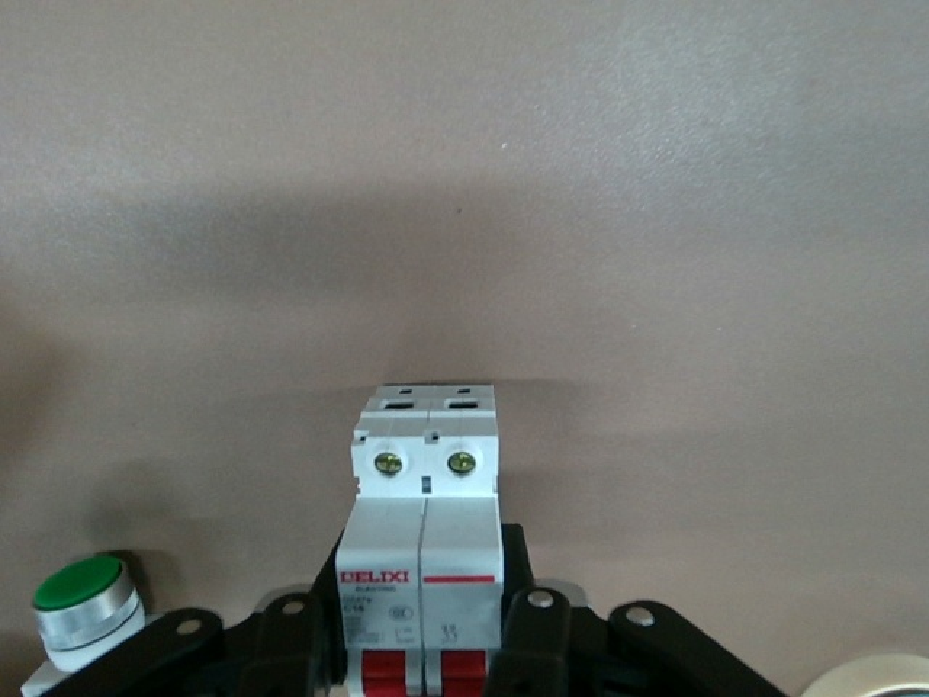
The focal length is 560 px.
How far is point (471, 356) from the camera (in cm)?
17.4
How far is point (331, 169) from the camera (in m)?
0.16
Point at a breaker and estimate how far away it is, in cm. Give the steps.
Location: (421, 548)
Edge pixels: (341, 540), (501, 540)
Apparent size = 501 − 341 = 160 px
True size ≈ 3.5 cm
Distance from the camera = focal length × true size ÷ apparent size = 560 × 3.5 ÷ 160 = 12.2 cm
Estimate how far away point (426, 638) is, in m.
0.12
